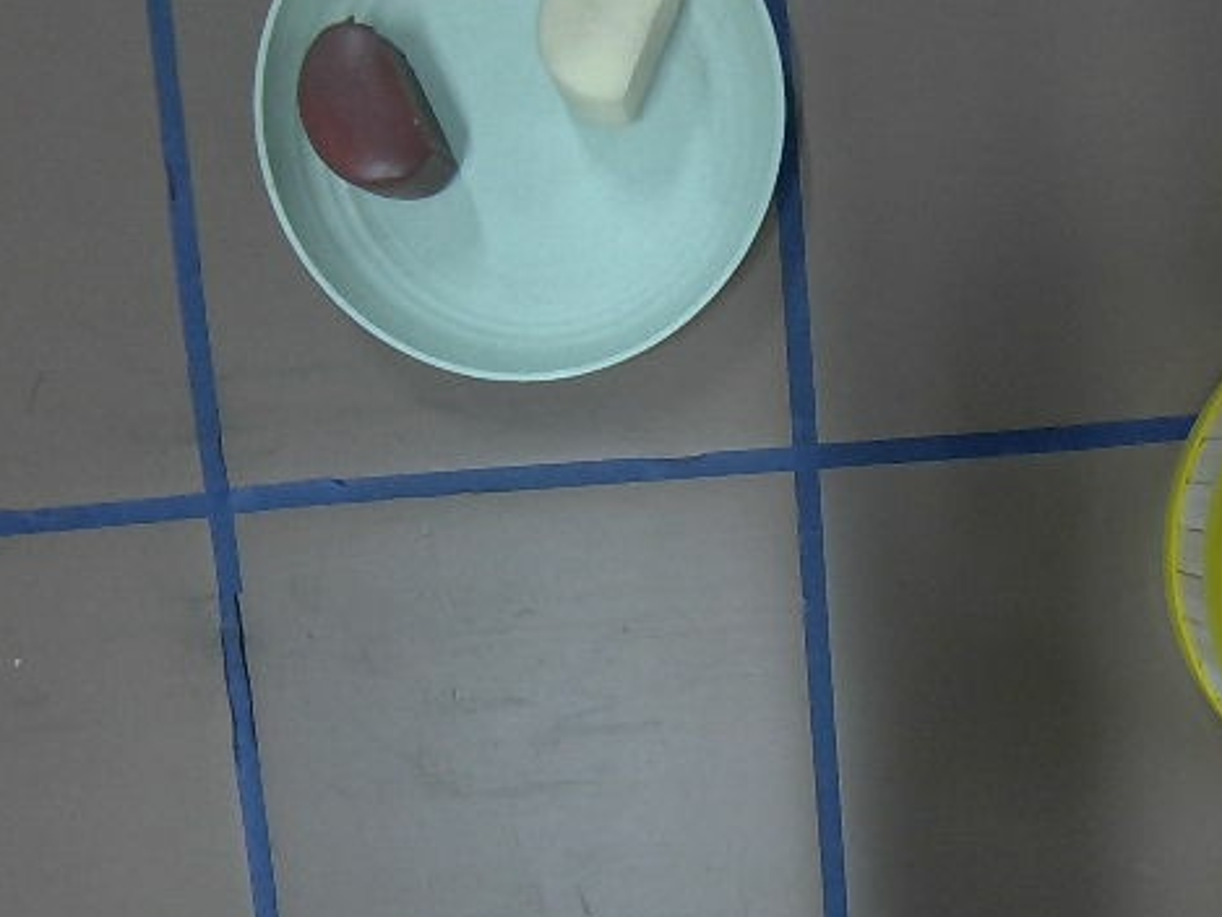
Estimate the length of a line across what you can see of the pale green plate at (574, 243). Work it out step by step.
Actual size ≈ 19.6 cm
Edge pixels: (261, 165), (777, 165)
Size in pixels = 777 - 261 = 516 px
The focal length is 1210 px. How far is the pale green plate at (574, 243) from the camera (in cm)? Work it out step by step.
Depth = focal length · actual size / size in pixels = 1210 · 19.6 / 516 = 46.0 cm
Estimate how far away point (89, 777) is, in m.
0.510
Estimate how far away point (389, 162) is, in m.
0.442
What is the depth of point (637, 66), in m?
0.440
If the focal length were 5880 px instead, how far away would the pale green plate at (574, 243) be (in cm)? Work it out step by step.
Depth = focal length · actual size / size in pixels = 5880 · 19.6 / 516 = 223.3 cm
